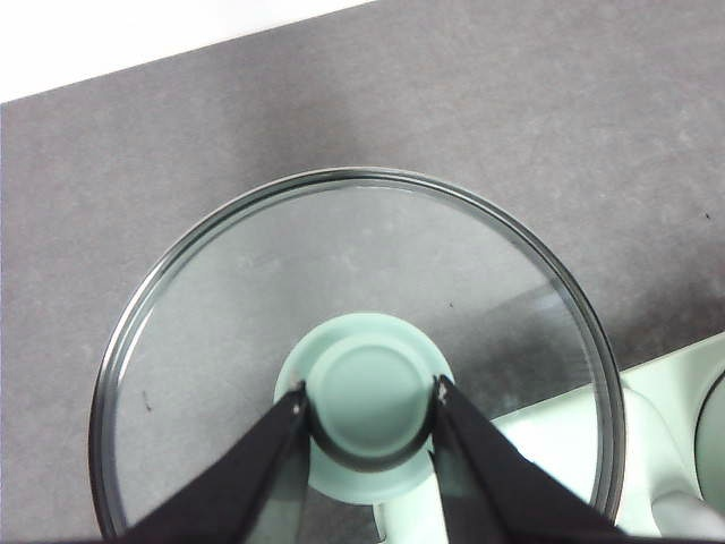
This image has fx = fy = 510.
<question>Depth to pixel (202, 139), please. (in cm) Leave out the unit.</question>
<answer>43.1</answer>
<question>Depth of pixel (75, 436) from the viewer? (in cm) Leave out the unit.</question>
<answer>35.8</answer>
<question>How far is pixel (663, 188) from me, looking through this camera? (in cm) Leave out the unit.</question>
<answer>42.5</answer>
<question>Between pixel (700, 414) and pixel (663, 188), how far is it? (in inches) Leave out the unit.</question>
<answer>7.7</answer>
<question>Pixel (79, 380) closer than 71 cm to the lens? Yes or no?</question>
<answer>Yes</answer>
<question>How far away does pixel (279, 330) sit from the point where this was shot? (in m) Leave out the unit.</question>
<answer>0.384</answer>
